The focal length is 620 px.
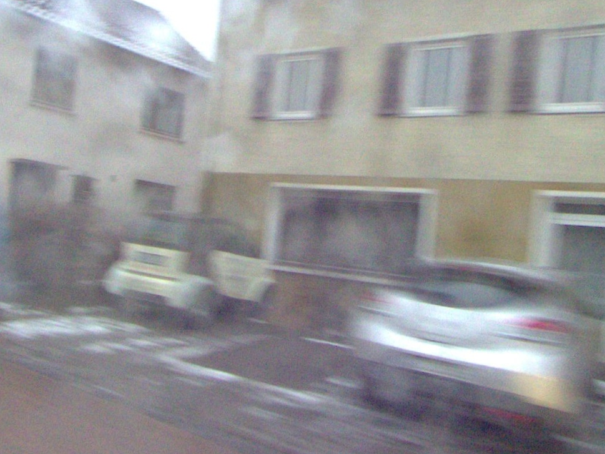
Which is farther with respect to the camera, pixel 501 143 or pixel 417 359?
pixel 501 143

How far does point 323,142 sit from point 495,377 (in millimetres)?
7521

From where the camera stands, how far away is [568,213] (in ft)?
31.3

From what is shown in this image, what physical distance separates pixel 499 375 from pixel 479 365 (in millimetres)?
152

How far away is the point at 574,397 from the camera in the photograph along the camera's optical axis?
4810 mm

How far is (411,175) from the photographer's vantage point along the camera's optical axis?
413 inches

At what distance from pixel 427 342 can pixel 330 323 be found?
5429 mm

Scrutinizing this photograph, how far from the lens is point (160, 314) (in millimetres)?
8512

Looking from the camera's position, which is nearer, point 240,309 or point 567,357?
point 567,357

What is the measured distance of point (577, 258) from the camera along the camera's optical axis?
9475 millimetres

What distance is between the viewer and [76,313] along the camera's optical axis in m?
8.77

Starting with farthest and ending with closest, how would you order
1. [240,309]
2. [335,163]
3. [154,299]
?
[335,163]
[240,309]
[154,299]

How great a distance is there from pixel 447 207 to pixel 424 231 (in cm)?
60

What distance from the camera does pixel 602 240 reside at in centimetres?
928

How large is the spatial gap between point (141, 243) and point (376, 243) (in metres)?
4.00

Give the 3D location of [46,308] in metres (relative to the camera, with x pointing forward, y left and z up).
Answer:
(8.55, 3.62, -1.10)

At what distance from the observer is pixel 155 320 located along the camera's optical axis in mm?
8586

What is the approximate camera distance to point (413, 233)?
36.1 feet

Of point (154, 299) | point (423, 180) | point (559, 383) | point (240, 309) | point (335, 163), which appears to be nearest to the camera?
point (559, 383)

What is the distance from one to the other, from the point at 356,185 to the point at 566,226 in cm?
347

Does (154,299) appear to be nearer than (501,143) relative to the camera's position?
Yes

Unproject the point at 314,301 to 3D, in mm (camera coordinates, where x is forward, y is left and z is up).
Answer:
(10774, -198, -1264)

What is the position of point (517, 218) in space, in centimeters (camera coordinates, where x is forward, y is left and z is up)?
(955, -328, 11)
